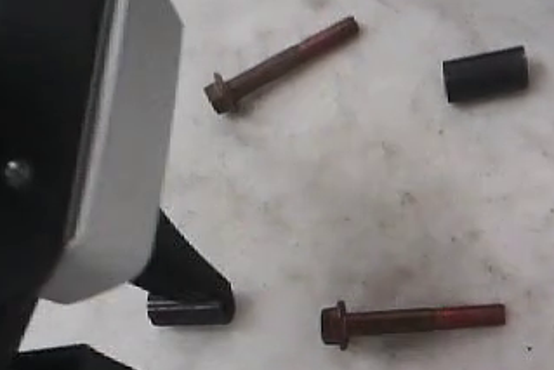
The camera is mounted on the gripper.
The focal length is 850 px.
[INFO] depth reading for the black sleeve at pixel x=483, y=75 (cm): 34.6
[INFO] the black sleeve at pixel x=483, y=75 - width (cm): 1.8
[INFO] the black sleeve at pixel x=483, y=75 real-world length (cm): 3.4
